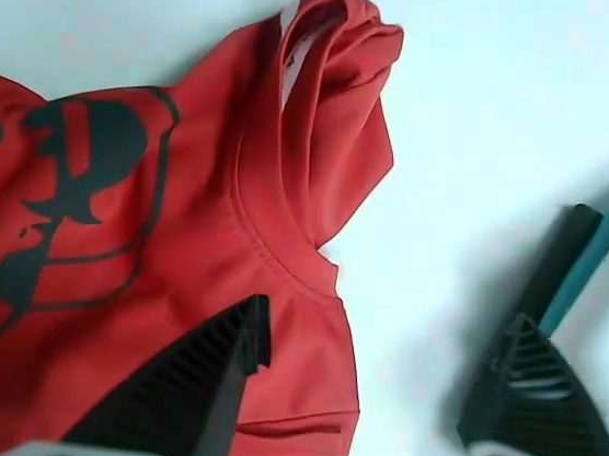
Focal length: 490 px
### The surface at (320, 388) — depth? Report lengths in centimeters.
Estimated at 23.1 centimeters.

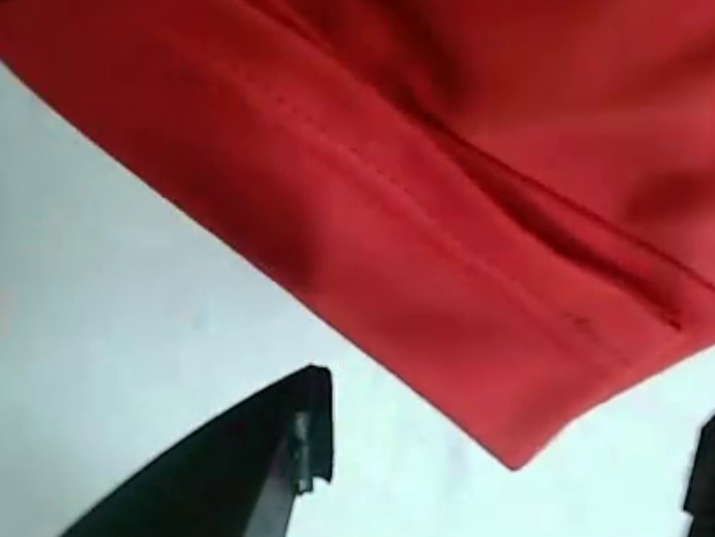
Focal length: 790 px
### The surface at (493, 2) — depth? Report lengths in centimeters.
Estimated at 10.2 centimeters.

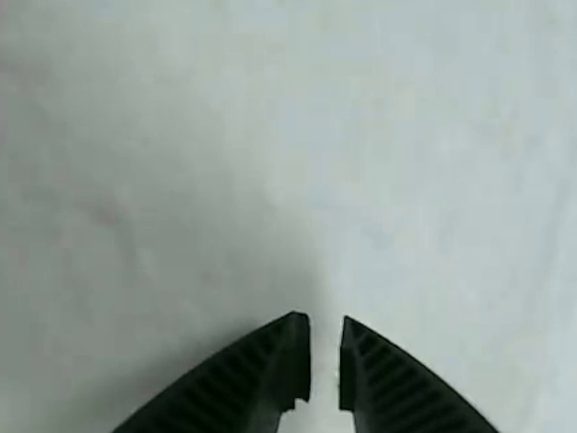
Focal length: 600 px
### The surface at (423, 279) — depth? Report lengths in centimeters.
Estimated at 13.5 centimeters.

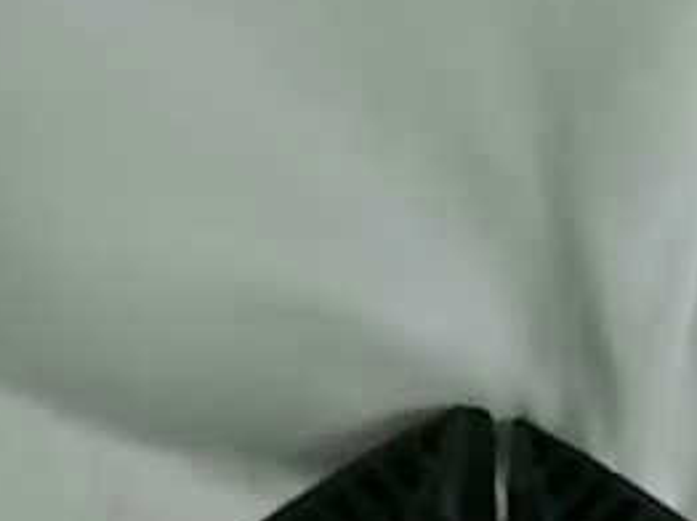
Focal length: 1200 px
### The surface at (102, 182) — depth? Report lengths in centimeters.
Estimated at 13.3 centimeters.

